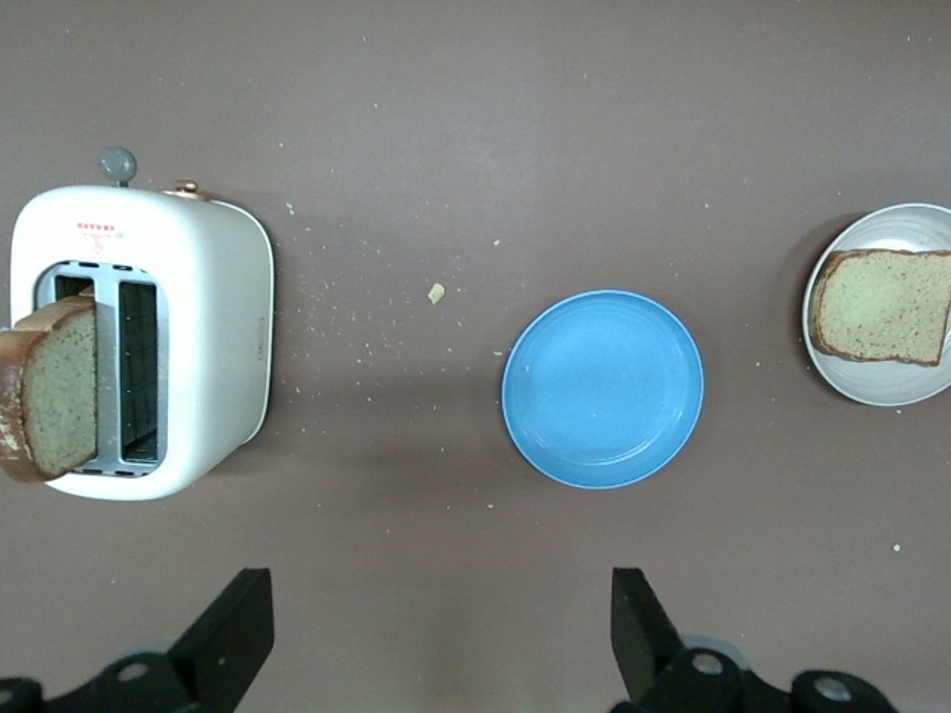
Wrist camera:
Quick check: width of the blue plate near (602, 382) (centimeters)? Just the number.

19.9

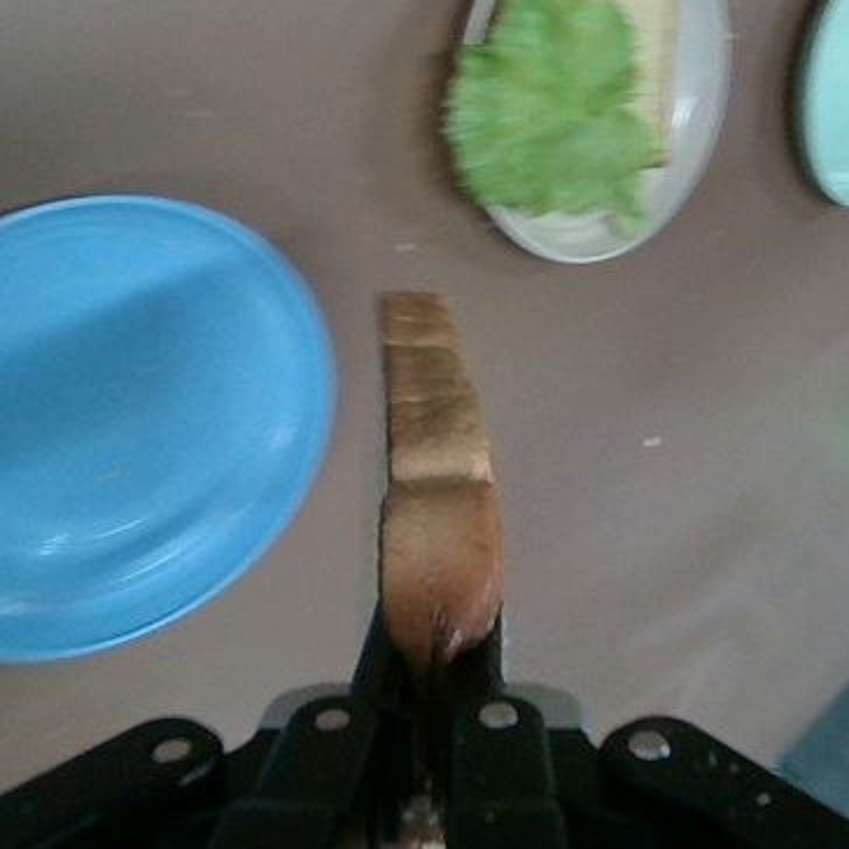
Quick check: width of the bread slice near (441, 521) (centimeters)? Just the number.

1.6

